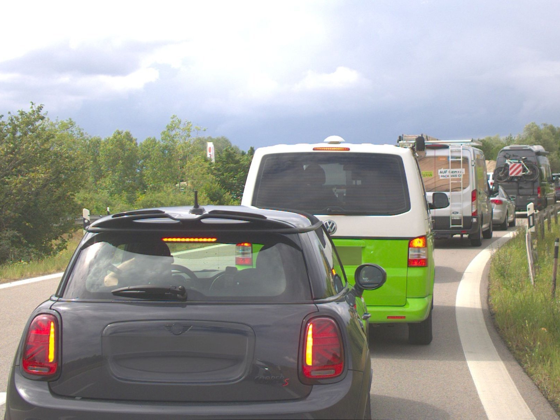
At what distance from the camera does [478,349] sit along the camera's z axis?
11.4m

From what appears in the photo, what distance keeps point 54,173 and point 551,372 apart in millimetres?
22459

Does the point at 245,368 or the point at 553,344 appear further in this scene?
the point at 553,344

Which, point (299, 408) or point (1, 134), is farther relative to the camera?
point (1, 134)

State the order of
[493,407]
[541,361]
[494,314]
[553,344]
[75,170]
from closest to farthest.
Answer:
[493,407] < [541,361] < [553,344] < [494,314] < [75,170]

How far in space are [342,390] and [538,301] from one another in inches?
349

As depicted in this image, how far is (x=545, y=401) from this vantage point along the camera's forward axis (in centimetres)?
873

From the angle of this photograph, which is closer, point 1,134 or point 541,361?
point 541,361

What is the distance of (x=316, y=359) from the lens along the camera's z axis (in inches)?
207

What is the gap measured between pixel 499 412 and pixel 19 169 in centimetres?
2606

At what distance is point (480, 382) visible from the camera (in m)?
9.55

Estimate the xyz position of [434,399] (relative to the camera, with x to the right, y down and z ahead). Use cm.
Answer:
(113, 138, 879)

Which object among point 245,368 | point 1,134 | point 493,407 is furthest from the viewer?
point 1,134

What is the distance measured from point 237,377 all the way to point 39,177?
1028 inches

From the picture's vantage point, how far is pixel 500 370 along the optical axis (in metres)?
10.1

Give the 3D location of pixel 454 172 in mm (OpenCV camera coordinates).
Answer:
(4115, -876, 28197)

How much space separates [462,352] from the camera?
1119 centimetres

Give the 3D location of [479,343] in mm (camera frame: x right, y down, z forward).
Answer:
(1963, 1304, 11801)

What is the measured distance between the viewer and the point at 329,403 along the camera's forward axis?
522 centimetres

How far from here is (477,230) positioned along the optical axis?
1099 inches

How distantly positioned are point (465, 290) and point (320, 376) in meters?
12.7

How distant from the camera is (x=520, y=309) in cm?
1427

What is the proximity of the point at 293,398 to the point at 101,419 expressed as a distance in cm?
84
